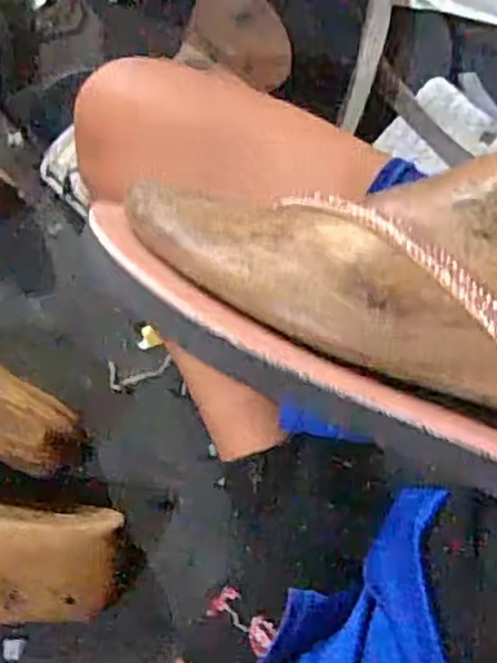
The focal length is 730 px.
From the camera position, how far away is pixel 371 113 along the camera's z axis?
626mm

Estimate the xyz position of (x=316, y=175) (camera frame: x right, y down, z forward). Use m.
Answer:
(0.042, -0.099, 0.477)

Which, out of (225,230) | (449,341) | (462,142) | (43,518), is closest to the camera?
(449,341)

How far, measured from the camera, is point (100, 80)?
0.49 meters

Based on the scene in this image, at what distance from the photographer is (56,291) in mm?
567

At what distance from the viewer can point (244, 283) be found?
205 mm

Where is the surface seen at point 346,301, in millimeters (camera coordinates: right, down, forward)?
(25, -8, 198)

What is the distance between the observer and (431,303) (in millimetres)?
196

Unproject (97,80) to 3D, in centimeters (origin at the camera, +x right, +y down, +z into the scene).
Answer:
(-10.3, -16.8, 49.2)

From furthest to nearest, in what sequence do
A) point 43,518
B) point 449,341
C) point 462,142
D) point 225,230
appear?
1. point 462,142
2. point 43,518
3. point 225,230
4. point 449,341

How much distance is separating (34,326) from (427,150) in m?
0.35

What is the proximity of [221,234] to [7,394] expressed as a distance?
12.78 inches

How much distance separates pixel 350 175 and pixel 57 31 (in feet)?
1.10

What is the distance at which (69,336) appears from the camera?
1.829ft

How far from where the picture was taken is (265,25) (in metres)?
0.67

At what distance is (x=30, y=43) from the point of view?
0.64 metres

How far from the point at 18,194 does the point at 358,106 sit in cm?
28.8

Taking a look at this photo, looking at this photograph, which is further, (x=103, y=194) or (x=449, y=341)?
(x=103, y=194)

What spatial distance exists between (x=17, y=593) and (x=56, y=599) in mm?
26

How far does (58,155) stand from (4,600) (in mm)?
330

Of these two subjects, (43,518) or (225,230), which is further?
(43,518)

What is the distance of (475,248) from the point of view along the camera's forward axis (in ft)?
0.65
